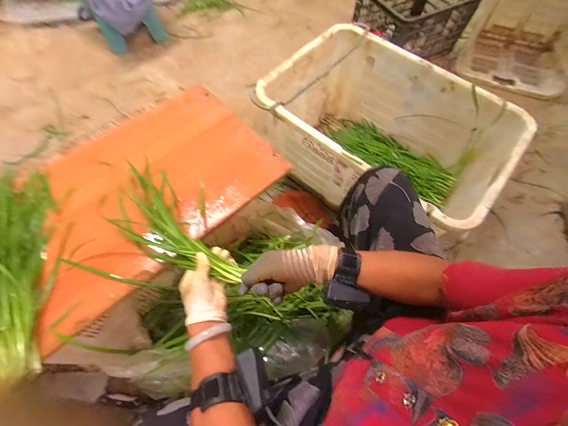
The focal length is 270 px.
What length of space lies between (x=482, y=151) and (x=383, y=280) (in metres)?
0.792

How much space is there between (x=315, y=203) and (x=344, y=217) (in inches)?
13.00

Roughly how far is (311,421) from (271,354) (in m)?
0.181

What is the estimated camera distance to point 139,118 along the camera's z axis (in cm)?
70.0

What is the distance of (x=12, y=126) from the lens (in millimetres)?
1217

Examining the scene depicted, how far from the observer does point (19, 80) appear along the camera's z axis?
1.299m

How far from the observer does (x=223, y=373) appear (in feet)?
1.214

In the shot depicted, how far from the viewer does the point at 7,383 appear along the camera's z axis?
405 millimetres

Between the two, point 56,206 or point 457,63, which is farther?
point 457,63

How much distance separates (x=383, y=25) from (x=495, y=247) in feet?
3.609

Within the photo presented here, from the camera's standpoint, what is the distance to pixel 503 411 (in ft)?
0.637

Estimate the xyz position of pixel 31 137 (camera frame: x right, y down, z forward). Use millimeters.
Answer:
(-1100, -329, 1191)

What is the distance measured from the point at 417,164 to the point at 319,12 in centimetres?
109.3

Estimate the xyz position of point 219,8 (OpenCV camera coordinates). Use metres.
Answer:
(-0.375, -1.181, 1.578)

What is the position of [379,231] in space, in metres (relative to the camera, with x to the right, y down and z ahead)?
(0.178, 0.035, 0.509)

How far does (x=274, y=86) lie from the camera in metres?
0.837

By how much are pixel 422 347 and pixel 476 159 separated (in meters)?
0.908

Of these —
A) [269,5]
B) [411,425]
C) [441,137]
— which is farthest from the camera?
[269,5]

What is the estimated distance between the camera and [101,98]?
4.164 ft

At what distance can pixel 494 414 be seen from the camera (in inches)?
7.72

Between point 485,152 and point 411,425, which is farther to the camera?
point 485,152

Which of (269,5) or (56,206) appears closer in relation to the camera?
(56,206)

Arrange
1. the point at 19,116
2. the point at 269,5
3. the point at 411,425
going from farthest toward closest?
the point at 269,5, the point at 19,116, the point at 411,425
